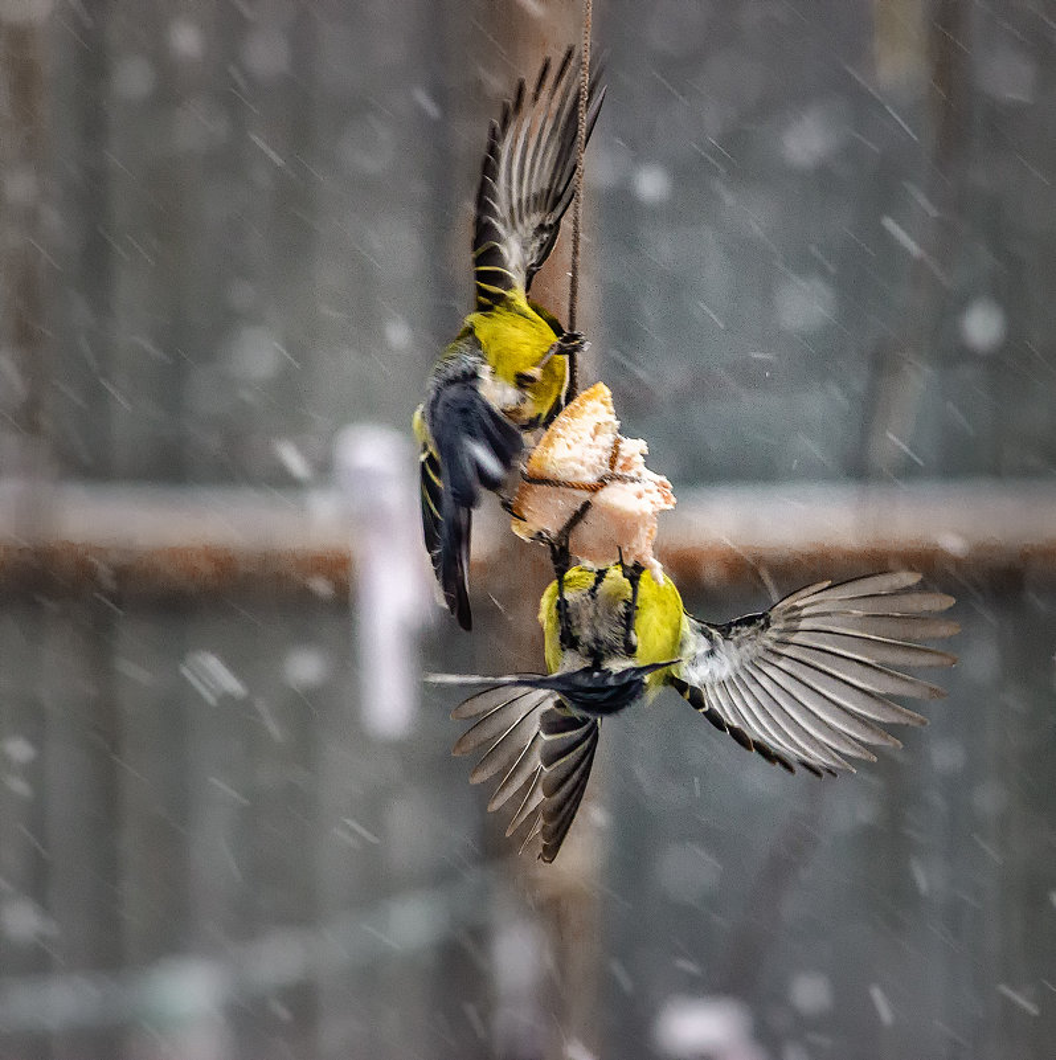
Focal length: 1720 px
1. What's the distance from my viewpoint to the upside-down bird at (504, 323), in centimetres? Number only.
57.8
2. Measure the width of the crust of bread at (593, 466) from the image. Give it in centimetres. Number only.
5.0
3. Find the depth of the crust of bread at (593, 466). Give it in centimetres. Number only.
52.5
